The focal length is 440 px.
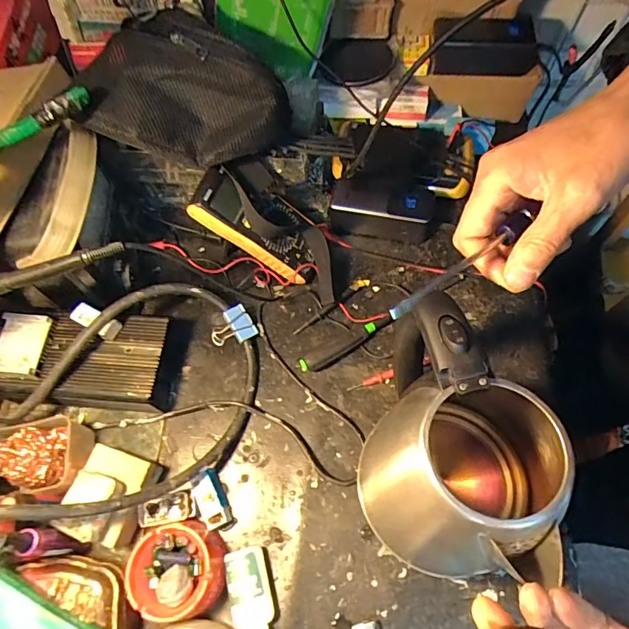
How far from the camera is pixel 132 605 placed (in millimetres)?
397

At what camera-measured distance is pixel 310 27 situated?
510 millimetres

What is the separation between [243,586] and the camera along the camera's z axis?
1.363ft

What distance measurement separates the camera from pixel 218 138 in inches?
18.68

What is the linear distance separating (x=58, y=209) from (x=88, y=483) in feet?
0.88

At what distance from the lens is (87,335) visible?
0.47 m

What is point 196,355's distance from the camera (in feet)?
1.80

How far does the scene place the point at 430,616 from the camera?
41.0 cm

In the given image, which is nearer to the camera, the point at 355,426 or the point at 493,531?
the point at 493,531

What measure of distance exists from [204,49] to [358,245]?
288 millimetres

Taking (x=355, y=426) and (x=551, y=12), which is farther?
(x=551, y=12)

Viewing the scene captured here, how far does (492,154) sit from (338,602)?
1.346 ft

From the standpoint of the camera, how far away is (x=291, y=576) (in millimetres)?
433

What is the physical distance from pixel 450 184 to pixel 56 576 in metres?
0.62

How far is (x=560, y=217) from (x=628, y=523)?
2.013 feet

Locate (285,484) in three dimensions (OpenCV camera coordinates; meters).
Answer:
(-0.032, 0.183, 0.474)

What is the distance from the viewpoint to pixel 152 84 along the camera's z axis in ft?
1.45

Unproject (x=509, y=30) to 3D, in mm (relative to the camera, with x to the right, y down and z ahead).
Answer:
(259, -377, 597)

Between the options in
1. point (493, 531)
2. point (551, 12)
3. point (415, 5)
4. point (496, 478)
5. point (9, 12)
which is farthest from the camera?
point (551, 12)

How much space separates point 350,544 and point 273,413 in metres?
0.16

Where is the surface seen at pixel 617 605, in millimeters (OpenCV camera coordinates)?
(748, 717, 1099)

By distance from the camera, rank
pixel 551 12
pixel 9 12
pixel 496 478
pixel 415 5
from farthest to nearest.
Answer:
pixel 551 12
pixel 415 5
pixel 9 12
pixel 496 478

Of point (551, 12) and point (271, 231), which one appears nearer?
point (271, 231)
